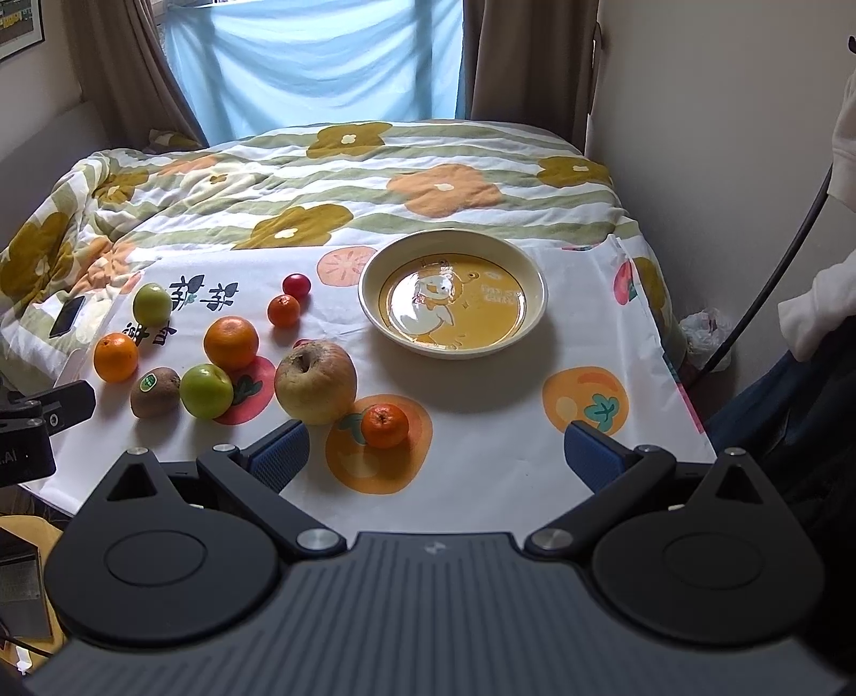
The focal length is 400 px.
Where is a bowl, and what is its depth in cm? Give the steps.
Position in the image: (444, 293)
Opposite edges: (358, 294), (547, 294)
Apparent span = 547 - 358 = 189 px
Actual span: about 19.7 cm
Distance = focal length * actual span / apparent span = 400 * 19.7 / 189 = 41.7 cm
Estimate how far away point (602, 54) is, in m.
1.116
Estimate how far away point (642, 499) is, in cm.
6.8
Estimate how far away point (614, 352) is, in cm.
39.6
